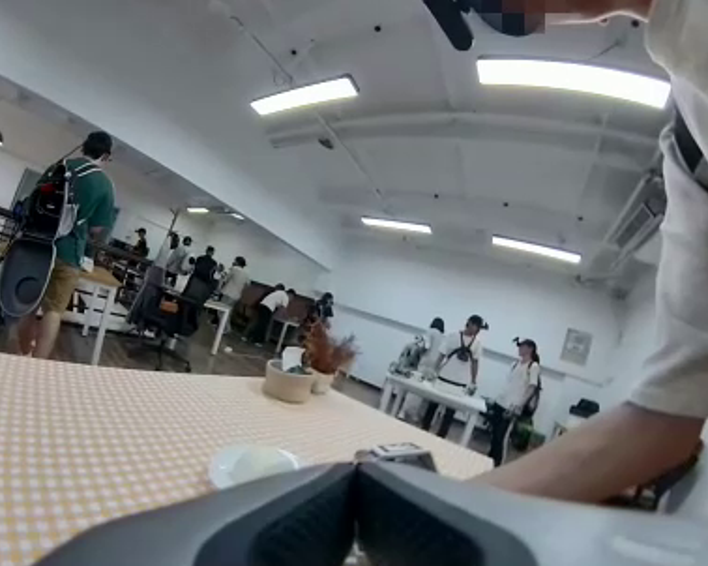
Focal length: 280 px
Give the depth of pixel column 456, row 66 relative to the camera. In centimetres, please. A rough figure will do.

The depth is 231 centimetres.

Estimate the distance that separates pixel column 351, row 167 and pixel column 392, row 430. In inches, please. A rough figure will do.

Roughly 169 inches in a straight line.

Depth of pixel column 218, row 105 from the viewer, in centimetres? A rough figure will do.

Approximately 339 centimetres.

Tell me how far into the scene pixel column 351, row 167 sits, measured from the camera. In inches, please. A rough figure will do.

Close to 176 inches.

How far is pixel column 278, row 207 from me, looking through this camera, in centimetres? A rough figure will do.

Depth: 472 centimetres.

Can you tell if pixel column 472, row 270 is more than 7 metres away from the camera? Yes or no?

No

